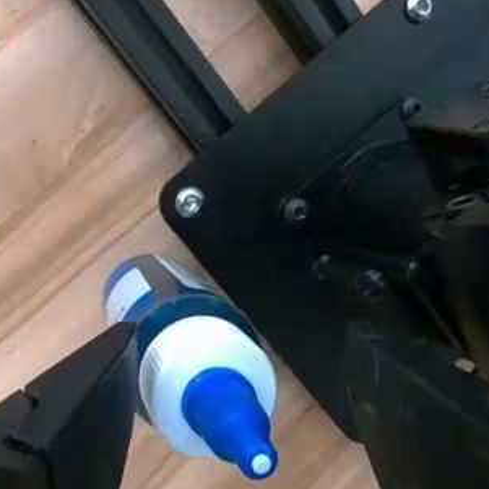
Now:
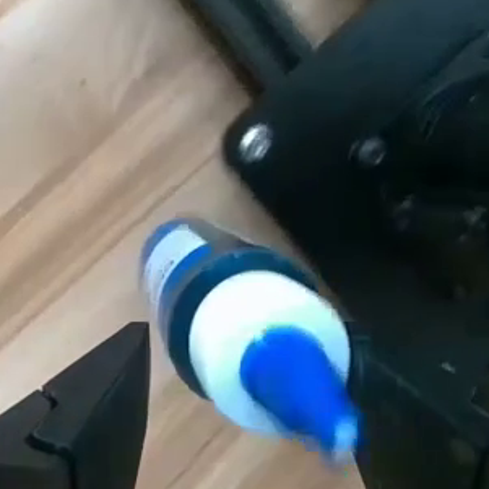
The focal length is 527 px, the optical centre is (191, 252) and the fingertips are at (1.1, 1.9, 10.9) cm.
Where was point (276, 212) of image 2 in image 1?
[208, 266]
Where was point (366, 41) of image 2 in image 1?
[291, 110]
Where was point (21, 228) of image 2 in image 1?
out of view
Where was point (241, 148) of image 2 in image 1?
[176, 205]
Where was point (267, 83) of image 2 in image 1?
[202, 146]
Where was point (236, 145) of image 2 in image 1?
[172, 202]
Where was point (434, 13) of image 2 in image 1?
[354, 86]
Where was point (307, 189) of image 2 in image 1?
[238, 244]
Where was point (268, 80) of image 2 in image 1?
[203, 143]
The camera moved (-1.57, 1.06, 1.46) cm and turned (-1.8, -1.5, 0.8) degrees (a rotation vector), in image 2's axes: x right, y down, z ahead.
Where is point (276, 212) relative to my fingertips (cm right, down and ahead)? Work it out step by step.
In image 1: (208, 266)
Lens distortion: small
Corrected for the turn = (208, 266) rotated by (1.8, 1.5, -0.8) degrees = (222, 249)
Parallax in x = 222 - 276 = -54 px
Pixels from centre = 222 - 191 = 31 px
Depth = (focal length * move right - pixels from centre * move ahead) / parallax = (527 * (-1.57) - 31 * 1.46) / (-54) = (-827.39 - 45.26) / (-54) = -872.65 / (-54) = 16.2 cm
Right of the camera = (x - centre x) * depth / focal length = (276 - 191) * 16.2 / 527 = 2.6 cm
Down from the camera = (y - centre y) * depth / focal length = (212 - 252) * 16.2 / 527 = -1.2 cm
Offset = (right, down, depth) - fingertips = (2.6, -1.2, 16.2) - (1.1, 1.9, 10.9) = (1.5, -3.1, 5.3) cm
Would closing now pinch that exact spot? no
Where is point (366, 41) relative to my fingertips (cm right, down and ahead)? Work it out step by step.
In image 1: (291, 110)
Lens distortion: small
Corrected for the turn = (291, 110) rotated by (1.8, 1.5, -0.8) degrees = (304, 90)
Parallax in x = 304 - 366 = -62 px
Pixels from centre = 304 - 191 = 113 px
Depth = (focal length * move right - pixels from centre * move ahead) / parallax = (527 * (-1.57) - 113 * 1.46) / (-62) = (-827.39 - 164.98) / (-62) = -992.37 / (-62) = 16.0 cm
Right of the camera = (x - centre x) * depth / focal length = (366 - 191) * 16.0 / 527 = 5.3 cm
Down from the camera = (y - centre y) * depth / focal length = (41 - 252) * 16.0 / 527 = -6.4 cm
Offset = (right, down, depth) - fingertips = (5.3, -6.4, 16.0) - (1.1, 1.9, 10.9) = (4.2, -8.3, 5.1) cm
Would closing now pinch that exact spot? no
